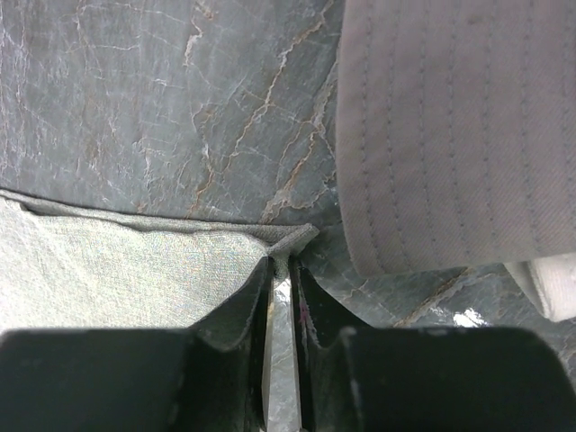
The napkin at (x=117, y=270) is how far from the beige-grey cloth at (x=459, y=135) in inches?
8.0 inches
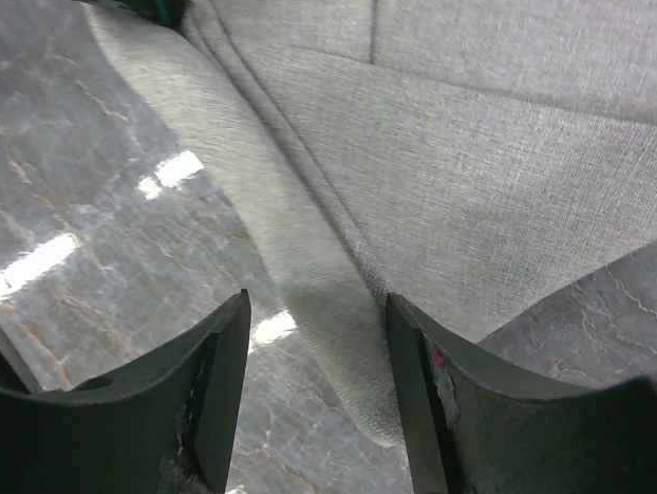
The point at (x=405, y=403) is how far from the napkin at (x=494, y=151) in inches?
4.5 inches
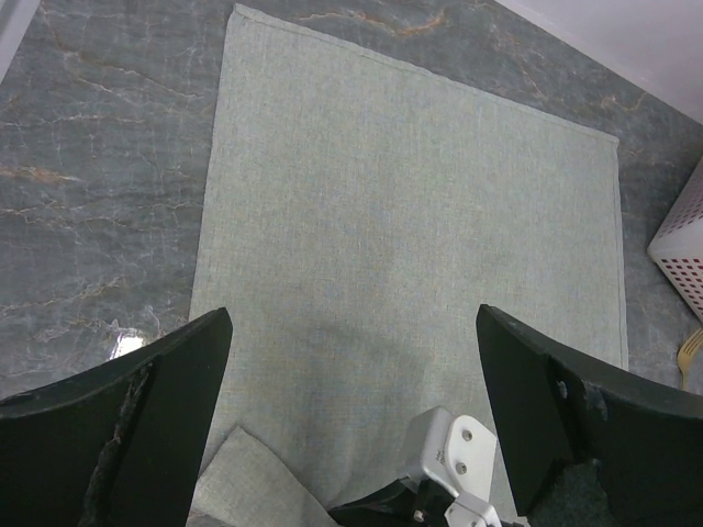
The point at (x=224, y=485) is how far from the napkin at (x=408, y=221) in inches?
11.0 inches
